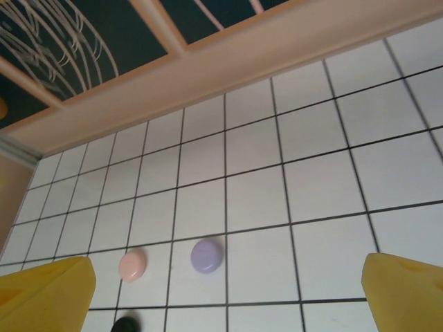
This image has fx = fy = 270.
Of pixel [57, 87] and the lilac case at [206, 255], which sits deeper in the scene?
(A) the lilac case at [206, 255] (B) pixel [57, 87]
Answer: B
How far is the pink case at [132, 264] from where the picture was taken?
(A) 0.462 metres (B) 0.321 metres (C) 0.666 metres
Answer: A
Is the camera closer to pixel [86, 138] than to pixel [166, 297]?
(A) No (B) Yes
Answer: A
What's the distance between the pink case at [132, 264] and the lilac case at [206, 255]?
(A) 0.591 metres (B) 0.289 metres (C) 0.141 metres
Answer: C
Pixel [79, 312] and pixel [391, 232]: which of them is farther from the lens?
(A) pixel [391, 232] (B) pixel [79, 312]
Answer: A
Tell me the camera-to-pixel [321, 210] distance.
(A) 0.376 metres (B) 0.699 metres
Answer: A
